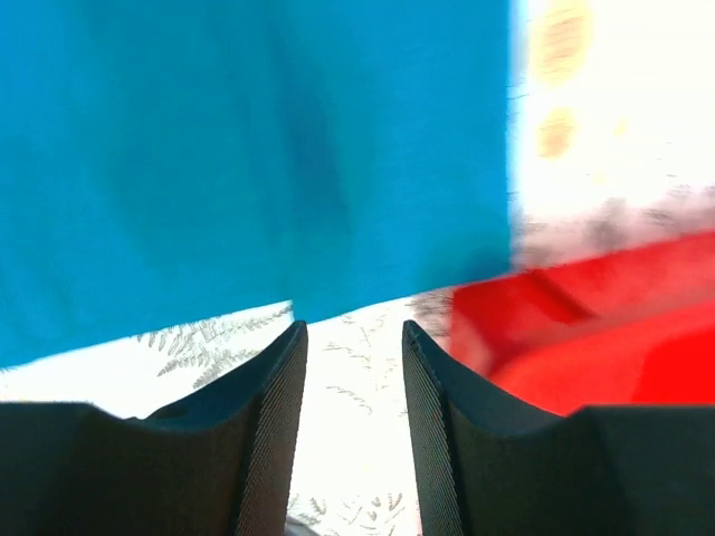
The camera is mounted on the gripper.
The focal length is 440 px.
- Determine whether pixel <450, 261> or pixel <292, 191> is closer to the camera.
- pixel <292, 191>
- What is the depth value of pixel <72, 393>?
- approximately 0.212 m
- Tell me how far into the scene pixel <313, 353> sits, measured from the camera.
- approximately 0.240 m
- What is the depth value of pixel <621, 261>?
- approximately 0.256 m
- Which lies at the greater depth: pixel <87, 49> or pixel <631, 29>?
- pixel <631, 29>
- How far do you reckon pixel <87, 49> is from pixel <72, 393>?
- approximately 0.157 m
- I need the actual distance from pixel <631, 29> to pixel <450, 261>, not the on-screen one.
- approximately 0.135 m
